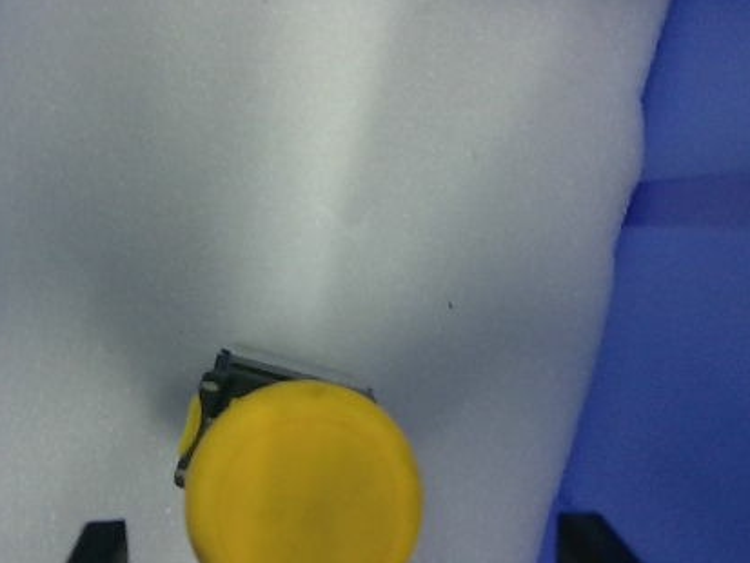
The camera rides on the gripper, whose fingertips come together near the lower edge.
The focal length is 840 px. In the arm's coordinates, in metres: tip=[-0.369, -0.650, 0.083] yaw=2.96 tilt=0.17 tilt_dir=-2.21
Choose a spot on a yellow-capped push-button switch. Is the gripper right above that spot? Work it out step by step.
Yellow-capped push-button switch: at (302, 494)
Spot straight below the gripper: (338, 547)
Gap right in the image ≈ -0.009 m
Gap up in the image ≈ 0.017 m
Image right, in the arm's axes = (cos(yaw), sin(yaw)) = (cos(2.96), sin(2.96)) = (-0.984, 0.181)
Image up, in the arm's axes = (-sin(yaw), cos(yaw)) = (-0.181, -0.984)
Move = gap right * image right + gap up * image up = -0.009 * (-0.984, 0.181) + 0.017 * (-0.181, -0.984) = (0.006, -0.018) m
Goal = tip + move = (-0.369, -0.650) + (0.006, -0.018) = (-0.363, -0.668) m
Length of the move = sqrt(0.006^2 + (-0.018)^2) = 0.019 m
Lined up (within 0.02 m)? 0.019 < 0.02, so yes
